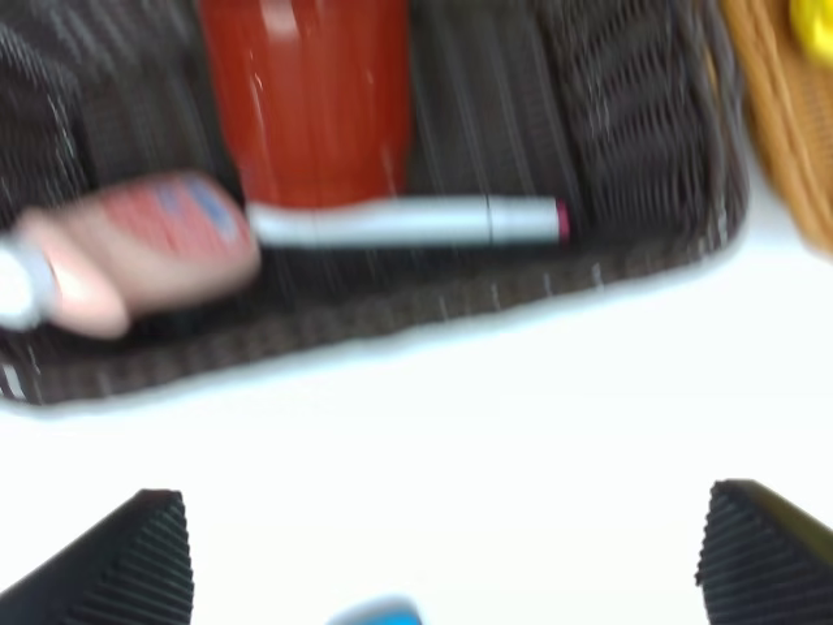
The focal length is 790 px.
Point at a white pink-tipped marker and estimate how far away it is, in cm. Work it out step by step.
Location: (405, 222)
Opposite edges: (252, 226), (560, 219)
Span in pixels = sqrt((560 - 252)^2 + (226 - 219)^2) = 308 px
Physical span ≈ 13.8 cm
Depth = focal length * physical span / span in pixels = 790 * 13.8 / 308 = 35.4 cm
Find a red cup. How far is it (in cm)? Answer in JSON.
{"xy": [306, 98], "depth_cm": 29.8}
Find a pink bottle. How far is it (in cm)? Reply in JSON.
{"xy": [132, 254], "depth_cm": 29.6}
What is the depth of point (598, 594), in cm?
37.5
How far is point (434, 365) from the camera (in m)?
0.37
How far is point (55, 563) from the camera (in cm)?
9.6
